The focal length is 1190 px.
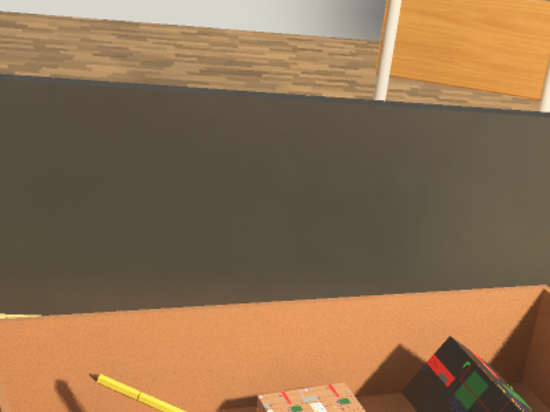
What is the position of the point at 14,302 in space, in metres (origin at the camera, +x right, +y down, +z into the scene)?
(-0.309, 0.115, 1.402)

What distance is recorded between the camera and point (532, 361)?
1.298 metres

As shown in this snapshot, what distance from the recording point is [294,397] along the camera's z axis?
3.802ft

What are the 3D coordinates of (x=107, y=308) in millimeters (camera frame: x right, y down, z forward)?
(-201, 123, 1423)

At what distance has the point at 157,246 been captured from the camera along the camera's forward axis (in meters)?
1.399

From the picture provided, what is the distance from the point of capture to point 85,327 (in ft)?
3.614

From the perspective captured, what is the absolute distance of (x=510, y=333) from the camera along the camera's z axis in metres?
1.284

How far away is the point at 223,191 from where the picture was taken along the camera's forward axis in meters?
1.382

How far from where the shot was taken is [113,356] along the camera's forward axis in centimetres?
112.5

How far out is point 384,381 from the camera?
49.27 inches

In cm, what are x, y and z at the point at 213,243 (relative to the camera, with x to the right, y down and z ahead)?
(-7.3, 4.5, 140.8)

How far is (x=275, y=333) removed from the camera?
3.865 ft
